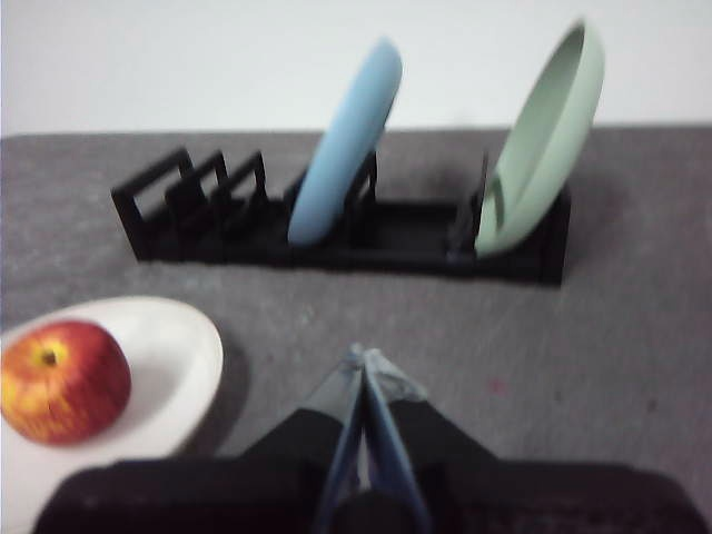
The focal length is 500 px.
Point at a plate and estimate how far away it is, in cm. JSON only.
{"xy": [352, 136], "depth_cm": 35.6}
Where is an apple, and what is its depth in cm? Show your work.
Position in the image: (65, 372)
Edge pixels: (66, 320), (66, 443)
Size in pixels = 443 − 320 = 123 px
True size ≈ 7.2 cm
Distance = focal length × true size / size in pixels = 500 × 7.2 / 123 = 29.3 cm
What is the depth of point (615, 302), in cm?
38.6
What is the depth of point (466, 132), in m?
0.741
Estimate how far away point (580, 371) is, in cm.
33.2
